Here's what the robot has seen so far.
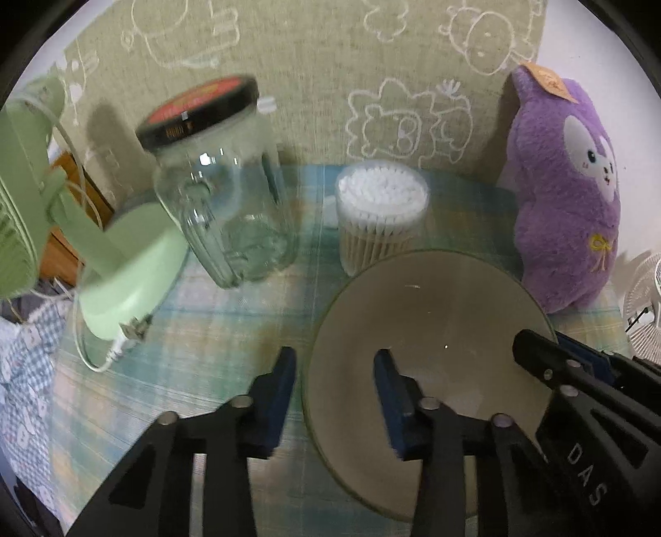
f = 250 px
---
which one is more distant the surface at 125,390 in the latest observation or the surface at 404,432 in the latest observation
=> The surface at 125,390 in the latest observation
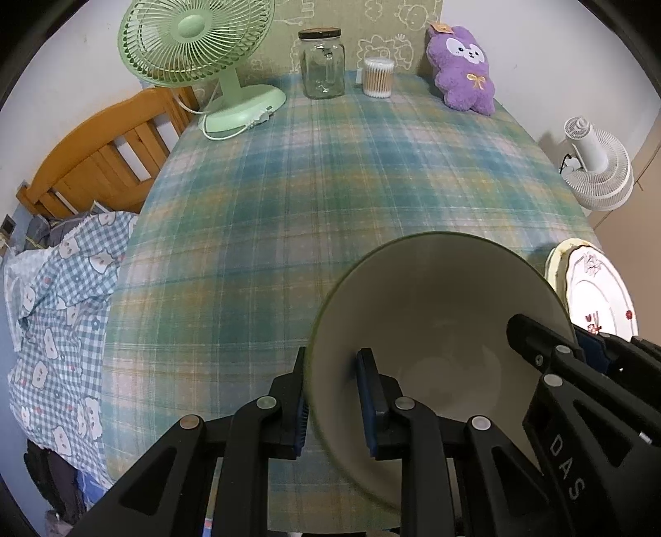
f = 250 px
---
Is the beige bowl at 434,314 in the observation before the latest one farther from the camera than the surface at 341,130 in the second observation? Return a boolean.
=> False
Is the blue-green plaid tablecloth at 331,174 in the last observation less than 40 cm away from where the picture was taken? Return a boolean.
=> True
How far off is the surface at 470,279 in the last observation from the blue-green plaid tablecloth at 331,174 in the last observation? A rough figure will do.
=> Approx. 22 cm
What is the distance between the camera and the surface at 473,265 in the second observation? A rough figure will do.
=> Approx. 12 cm
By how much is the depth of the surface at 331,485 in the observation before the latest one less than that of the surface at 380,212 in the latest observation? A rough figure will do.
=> 13 cm
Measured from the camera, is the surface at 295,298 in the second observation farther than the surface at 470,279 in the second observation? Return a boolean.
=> True
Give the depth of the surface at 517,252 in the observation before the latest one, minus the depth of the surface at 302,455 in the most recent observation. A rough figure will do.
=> 3 cm
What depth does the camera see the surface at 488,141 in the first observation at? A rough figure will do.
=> Approx. 19 cm
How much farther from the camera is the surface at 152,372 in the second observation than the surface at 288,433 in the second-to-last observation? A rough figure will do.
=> 5 cm
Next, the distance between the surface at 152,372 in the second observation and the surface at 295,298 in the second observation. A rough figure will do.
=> Approx. 16 cm
